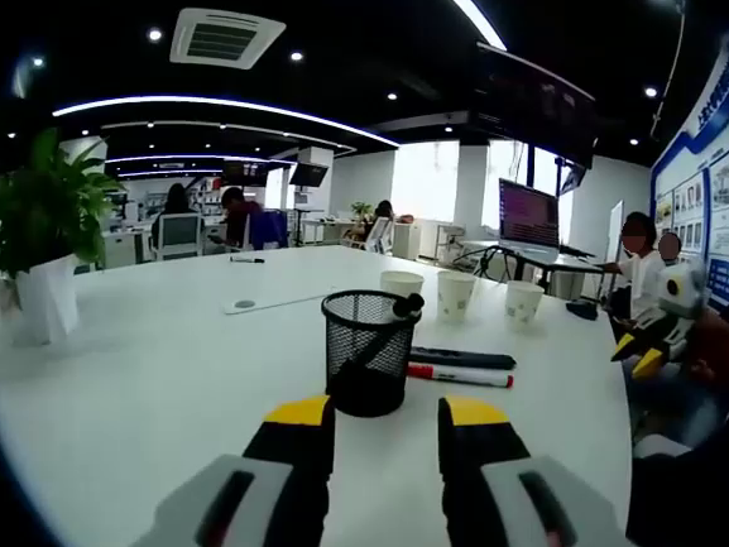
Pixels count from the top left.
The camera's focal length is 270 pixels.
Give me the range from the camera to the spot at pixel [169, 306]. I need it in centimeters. 41.1
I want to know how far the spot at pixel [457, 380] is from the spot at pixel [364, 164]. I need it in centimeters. 581.1
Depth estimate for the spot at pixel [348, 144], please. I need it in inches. 211.6
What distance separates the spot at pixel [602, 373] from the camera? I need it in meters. 0.261
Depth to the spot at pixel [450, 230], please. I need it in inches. 178.1
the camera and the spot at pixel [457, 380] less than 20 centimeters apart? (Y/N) N
